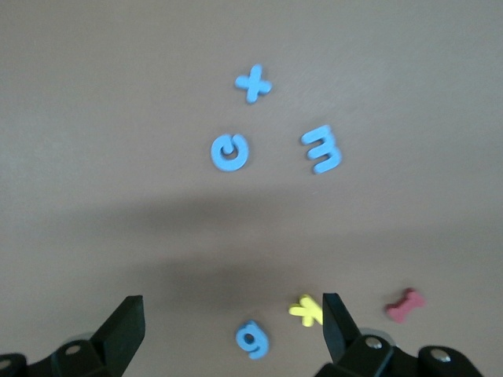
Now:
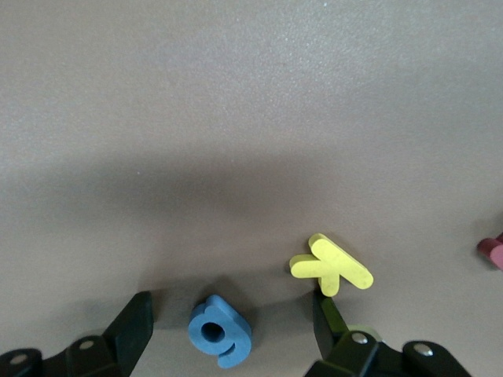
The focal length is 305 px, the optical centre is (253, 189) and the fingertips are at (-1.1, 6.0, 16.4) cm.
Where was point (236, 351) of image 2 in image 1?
[259, 350]
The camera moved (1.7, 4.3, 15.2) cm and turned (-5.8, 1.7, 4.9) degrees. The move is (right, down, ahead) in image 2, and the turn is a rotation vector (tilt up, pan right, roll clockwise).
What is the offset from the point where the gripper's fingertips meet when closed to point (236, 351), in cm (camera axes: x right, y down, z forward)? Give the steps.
Match in image 1: (259, 350)
Lens distortion: small
Corrected for the turn = (259, 350) rotated by (5.8, -1.7, -4.9) degrees = (262, 312)
Shift in y = 312 - 351 = -39 px
Pixels from centre = 312 - 189 = 123 px
Depth = (focal length × move down - pixels from centre × move ahead) / shift = (305 × 4.3 - 123 × 15.2) / (-39) = (1311.5 - 1869.6) / (-39) = -558.1 / (-39) = 14.3 cm
Right of the camera = (x - centre x) × depth / focal length = (236 - 253) × 14.3 / 305 = -0.8 cm
Down from the camera = (y - centre y) × depth / focal length = (351 - 189) × 14.3 / 305 = 7.6 cm
Offset = (right, down, depth) - fingertips = (-0.8, 7.6, 14.3) - (-1.1, 6.0, 16.4) = (0.3, 1.6, -2.1) cm
Between the fingers? maybe
